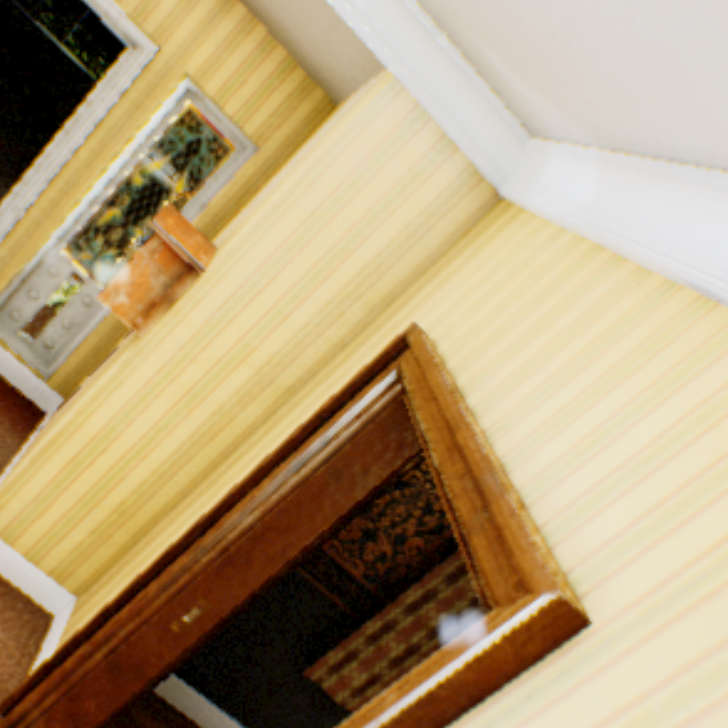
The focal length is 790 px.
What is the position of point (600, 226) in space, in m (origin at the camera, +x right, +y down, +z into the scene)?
(0.64, -0.37, 2.38)

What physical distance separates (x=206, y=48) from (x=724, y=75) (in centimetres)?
383

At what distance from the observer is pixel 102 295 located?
3.65m

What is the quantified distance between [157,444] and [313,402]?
0.87 metres

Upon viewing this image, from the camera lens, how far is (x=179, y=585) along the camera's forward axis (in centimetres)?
292

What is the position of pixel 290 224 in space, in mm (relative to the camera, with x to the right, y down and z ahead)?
(-332, -583, 3413)

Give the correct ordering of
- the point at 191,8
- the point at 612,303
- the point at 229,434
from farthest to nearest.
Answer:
the point at 191,8
the point at 229,434
the point at 612,303

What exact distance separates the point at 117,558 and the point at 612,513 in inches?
118

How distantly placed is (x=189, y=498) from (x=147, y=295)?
0.98 metres

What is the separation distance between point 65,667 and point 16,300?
294 centimetres

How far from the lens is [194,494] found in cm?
367

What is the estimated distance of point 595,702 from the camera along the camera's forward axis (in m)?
1.19

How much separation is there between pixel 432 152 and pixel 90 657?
248cm

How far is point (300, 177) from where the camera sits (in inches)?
132

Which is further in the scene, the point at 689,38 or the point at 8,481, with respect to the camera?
the point at 8,481

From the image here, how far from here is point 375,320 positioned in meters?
3.54

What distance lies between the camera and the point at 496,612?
1.43 m

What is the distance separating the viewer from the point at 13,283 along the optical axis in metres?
5.08

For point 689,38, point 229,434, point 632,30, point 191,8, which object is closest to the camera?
point 689,38

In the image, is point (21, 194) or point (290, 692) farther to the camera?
point (21, 194)

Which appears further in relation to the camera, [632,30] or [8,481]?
[8,481]

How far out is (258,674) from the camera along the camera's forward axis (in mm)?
4130

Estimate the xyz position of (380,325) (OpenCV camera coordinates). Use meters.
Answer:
(0.05, -0.15, 3.43)
